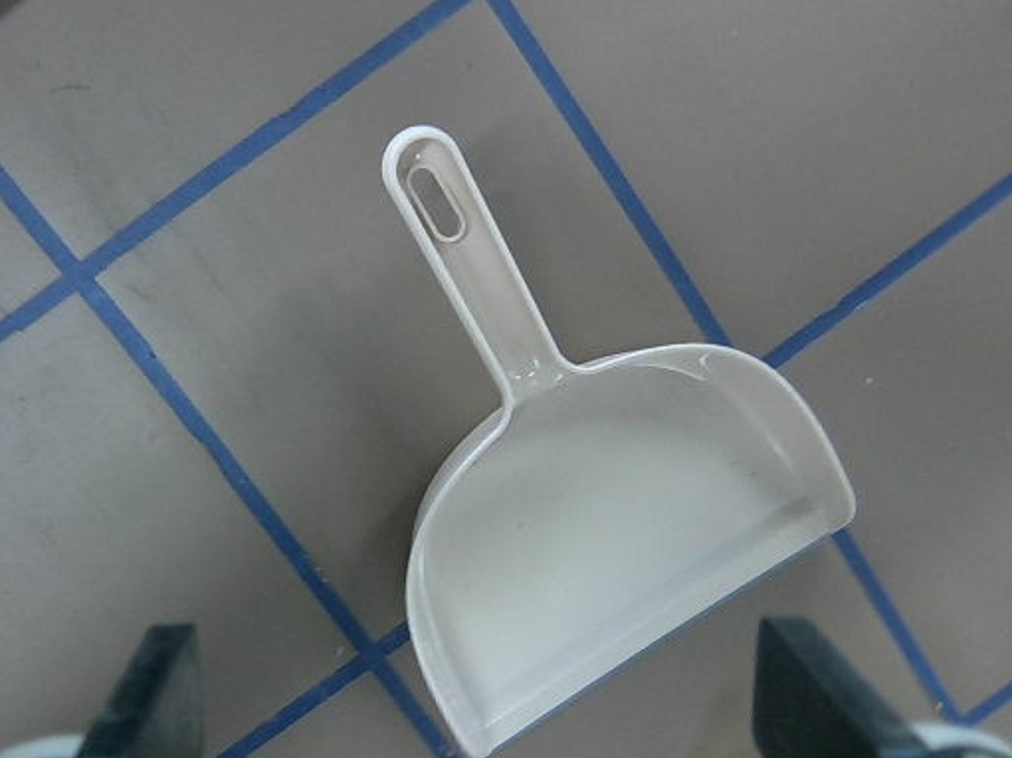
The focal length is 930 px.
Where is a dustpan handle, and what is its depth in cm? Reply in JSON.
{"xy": [430, 185], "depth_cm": 45.4}
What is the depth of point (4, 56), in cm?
42.5
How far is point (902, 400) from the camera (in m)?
0.497
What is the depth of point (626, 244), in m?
0.470
